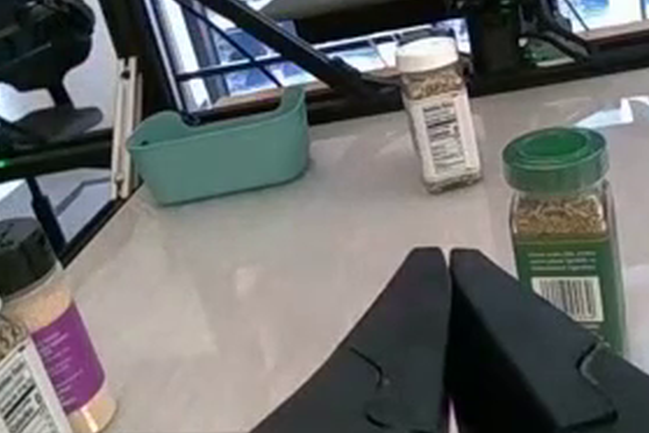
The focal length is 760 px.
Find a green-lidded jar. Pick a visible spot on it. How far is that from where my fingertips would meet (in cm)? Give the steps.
Where the fingertips would meet: pixel (454, 279), depth: about 10.9 cm
Green-lidded jar: pixel (557, 161), depth: about 31.1 cm
Ahead = object depth - fingertip depth = 31.1 - 10.9 = 20.2 cm
Right of the fingertips: about 6.2 cm
Down from the fingertips: about -1.4 cm
Total distance = sqrt(ahead^2 + right^2 + down^2) = sqrt(20.2^2 + 6.2^2 + (-1.4)^2) = 21.2 cm
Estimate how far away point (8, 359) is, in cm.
32.4
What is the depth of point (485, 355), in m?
0.079
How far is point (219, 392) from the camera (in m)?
0.394
